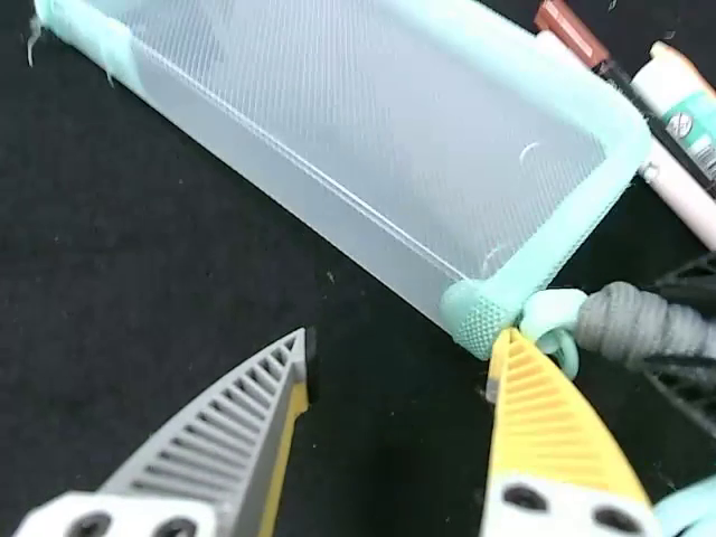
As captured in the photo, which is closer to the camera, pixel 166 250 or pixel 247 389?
pixel 247 389

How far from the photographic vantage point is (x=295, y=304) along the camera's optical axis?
170mm

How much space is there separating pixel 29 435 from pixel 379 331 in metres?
0.11

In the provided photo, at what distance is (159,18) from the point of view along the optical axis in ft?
0.70

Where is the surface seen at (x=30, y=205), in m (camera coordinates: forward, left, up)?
(0.176, 0.108, 0.020)

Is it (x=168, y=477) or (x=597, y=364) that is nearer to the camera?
(x=168, y=477)

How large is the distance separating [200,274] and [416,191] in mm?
82

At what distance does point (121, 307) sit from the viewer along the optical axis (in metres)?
0.16

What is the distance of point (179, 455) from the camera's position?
0.08 metres

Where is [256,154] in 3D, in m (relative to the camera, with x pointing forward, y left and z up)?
(0.165, 0.029, 0.035)

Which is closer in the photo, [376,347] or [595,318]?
[595,318]

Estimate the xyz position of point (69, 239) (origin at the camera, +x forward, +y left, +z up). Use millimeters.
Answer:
(171, 93, 8)

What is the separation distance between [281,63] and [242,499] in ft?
0.58

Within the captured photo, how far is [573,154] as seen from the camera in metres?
0.20

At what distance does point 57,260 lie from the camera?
0.552 ft

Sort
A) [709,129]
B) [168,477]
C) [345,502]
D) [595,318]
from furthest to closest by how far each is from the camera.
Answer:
[709,129] > [345,502] > [595,318] > [168,477]

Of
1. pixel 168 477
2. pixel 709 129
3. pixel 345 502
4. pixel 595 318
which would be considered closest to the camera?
pixel 168 477

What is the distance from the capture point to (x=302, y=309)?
16.9 centimetres

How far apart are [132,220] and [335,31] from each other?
118 mm

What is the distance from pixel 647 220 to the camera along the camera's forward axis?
0.20 meters

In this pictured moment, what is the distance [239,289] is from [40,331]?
0.202ft

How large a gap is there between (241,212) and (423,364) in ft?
0.27

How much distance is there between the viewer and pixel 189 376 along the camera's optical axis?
0.16 m
